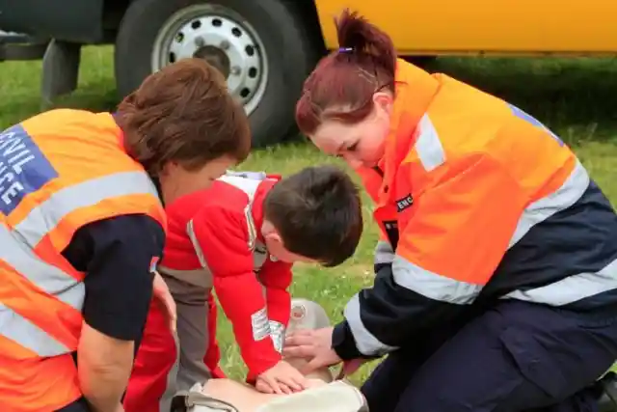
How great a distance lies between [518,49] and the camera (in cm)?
917

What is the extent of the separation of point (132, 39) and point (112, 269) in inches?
248

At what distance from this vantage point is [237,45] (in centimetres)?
944

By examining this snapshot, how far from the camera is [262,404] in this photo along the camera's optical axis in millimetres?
4308

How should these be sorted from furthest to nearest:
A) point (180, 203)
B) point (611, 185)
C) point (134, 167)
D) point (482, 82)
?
point (482, 82)
point (611, 185)
point (180, 203)
point (134, 167)

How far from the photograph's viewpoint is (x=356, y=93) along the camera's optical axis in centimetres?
414

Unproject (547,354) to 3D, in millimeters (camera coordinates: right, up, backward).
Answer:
(603, -375, -4286)

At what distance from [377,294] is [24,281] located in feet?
3.69

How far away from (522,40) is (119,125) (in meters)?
5.59

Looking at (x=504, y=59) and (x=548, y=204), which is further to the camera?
(x=504, y=59)

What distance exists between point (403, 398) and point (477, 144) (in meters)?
0.85

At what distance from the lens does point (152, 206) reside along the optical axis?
3553mm

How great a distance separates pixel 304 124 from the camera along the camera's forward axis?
430cm

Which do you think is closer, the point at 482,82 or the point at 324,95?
the point at 324,95

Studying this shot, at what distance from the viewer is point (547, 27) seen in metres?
8.96

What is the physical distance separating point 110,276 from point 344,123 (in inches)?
35.9

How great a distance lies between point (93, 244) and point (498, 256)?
3.77 ft

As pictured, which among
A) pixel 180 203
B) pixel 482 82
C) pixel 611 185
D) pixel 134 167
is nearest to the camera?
pixel 134 167

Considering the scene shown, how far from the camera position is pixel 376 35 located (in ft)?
13.7

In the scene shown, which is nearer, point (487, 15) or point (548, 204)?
point (548, 204)

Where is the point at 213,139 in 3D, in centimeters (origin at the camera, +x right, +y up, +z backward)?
(-21, 14, -369)

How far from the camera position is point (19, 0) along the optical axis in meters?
9.69

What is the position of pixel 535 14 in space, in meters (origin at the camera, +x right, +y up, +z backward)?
(1.19, 1.00, -8.91)
